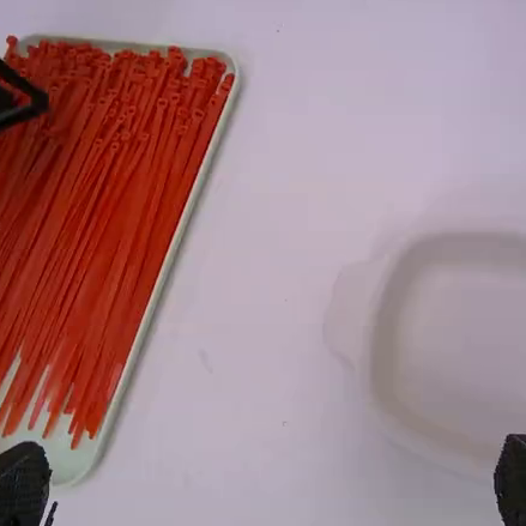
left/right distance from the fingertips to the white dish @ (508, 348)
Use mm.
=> 148 mm to the right
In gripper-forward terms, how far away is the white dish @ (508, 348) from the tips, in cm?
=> 18.0 cm
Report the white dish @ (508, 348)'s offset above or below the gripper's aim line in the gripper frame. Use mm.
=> 87 mm down
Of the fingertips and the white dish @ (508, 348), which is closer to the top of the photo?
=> the white dish @ (508, 348)
